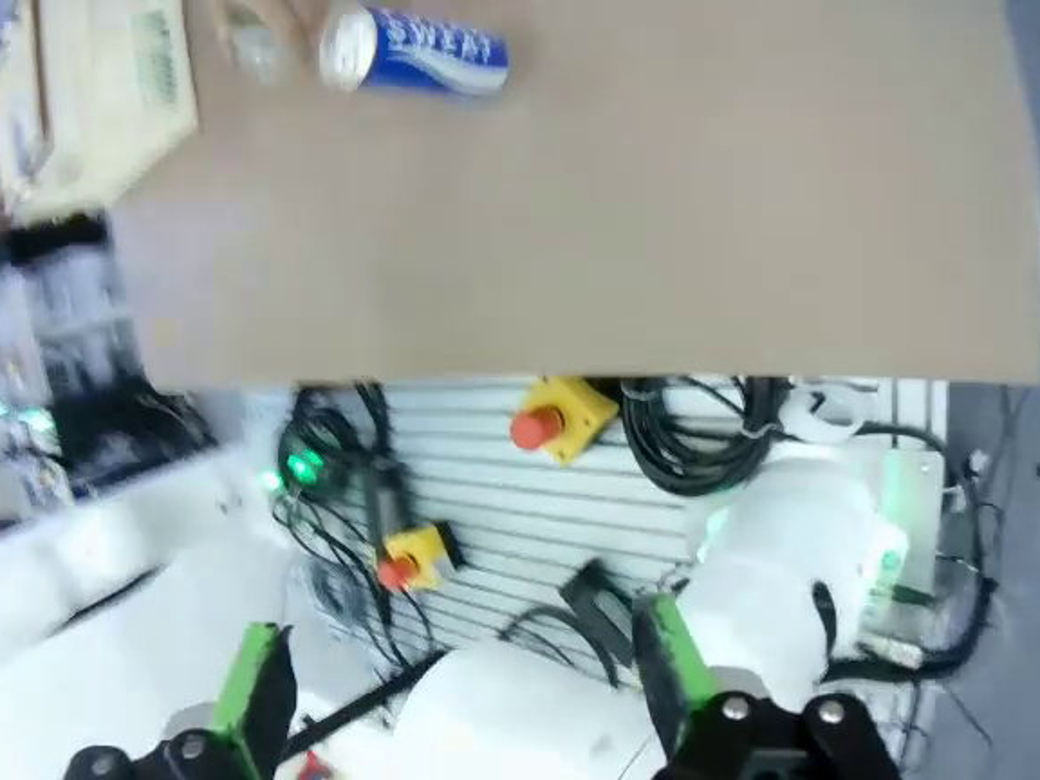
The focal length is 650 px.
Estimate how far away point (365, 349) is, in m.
0.635
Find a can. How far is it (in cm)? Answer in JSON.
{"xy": [371, 46], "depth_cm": 33.4}
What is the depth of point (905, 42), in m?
0.256
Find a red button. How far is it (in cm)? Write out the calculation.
Pixel: (538, 425)
Edges: (511, 427), (562, 427)
Apparent size = 562 - 511 = 51 px
Real size ≈ 4.6 cm
Depth = focal length · real size / apparent size = 650 · 4.6 / 51 = 58.6 cm
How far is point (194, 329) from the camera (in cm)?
86.4
